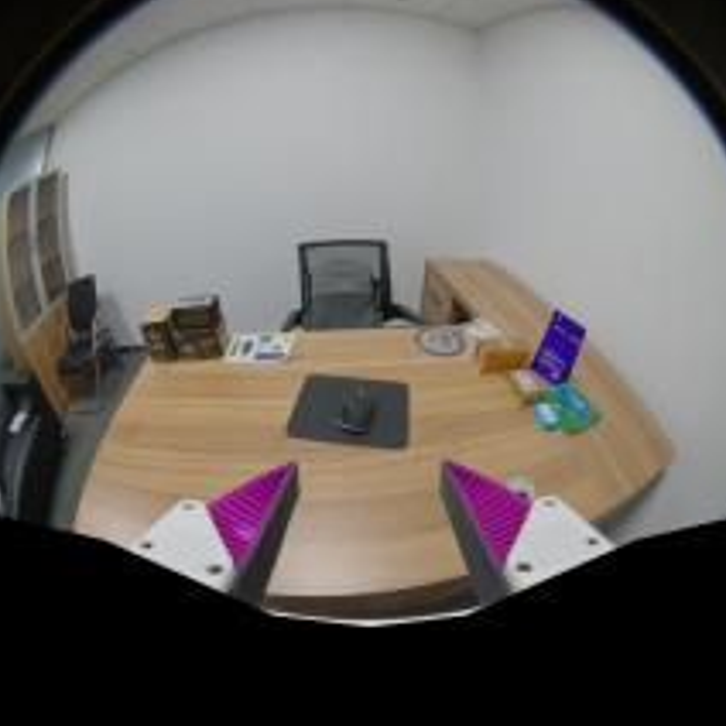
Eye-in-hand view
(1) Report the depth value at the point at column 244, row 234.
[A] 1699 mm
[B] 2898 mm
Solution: [A] 1699 mm
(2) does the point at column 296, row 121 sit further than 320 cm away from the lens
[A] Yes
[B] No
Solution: [B] No
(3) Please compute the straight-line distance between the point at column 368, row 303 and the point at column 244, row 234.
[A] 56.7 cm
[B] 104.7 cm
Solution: [B] 104.7 cm
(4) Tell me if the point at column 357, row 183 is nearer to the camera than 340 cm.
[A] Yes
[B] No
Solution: [A] Yes
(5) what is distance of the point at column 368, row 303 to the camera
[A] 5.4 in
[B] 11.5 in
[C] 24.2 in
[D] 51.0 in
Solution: [D] 51.0 in
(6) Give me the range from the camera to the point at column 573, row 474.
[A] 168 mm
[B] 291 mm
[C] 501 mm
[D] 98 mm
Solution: [C] 501 mm
